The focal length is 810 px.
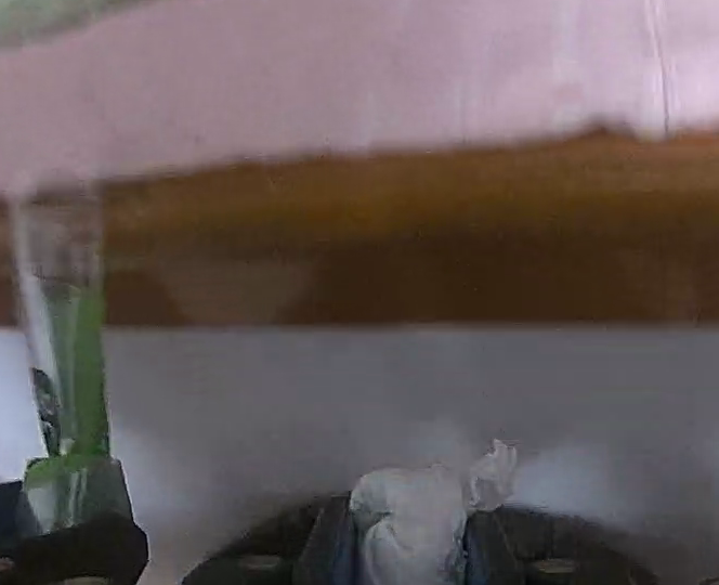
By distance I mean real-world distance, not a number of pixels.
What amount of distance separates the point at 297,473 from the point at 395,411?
0.277ft

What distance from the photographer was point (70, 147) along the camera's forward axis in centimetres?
20.2

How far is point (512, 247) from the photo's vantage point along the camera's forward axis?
0.160m

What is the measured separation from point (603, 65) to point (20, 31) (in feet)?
0.692

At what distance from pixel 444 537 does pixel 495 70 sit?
0.100 m

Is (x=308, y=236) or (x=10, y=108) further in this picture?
(x=10, y=108)

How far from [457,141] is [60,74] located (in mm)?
138

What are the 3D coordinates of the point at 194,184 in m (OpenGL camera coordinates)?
(-0.037, 0.024, -0.177)

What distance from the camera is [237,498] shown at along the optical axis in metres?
0.389

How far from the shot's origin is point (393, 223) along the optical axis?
16.3 cm

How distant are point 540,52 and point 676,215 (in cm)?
5.0

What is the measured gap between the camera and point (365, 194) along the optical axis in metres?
0.162

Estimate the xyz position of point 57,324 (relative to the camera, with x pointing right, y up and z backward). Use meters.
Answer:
(-0.065, -0.006, -0.164)

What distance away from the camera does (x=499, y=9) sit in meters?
0.183

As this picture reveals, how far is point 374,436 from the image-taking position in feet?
1.001

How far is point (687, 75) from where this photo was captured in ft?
0.497

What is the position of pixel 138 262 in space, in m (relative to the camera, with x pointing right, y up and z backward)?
(-0.053, 0.007, -0.189)

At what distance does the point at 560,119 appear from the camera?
0.154 meters

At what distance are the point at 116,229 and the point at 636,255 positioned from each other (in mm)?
116
